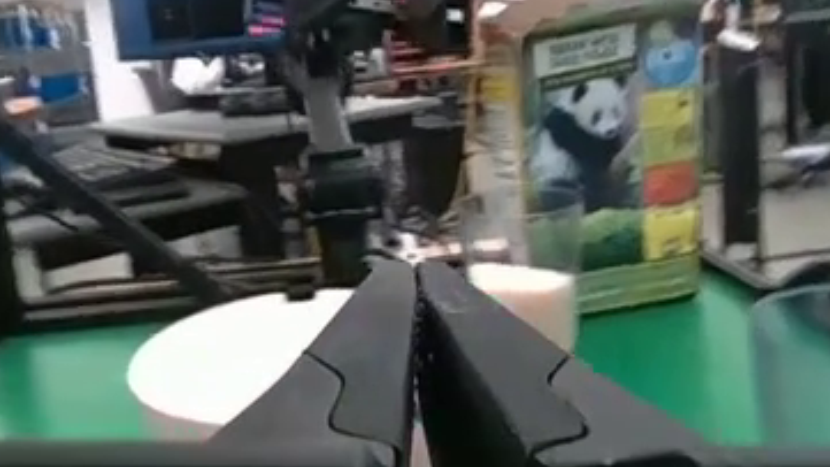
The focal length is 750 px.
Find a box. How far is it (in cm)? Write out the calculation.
Position in the image: (594, 95)
Edges: (489, 141), (696, 143)
Size in the image = √((696 - 489)² + (143 - 141)²) = 207 px
Physical size ≈ 18.1 cm
Depth = focal length × physical size / size in the image = 750 × 18.1 / 207 = 65.6 cm
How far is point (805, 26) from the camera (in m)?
4.347
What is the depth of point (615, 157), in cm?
63.5
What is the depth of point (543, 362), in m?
0.073
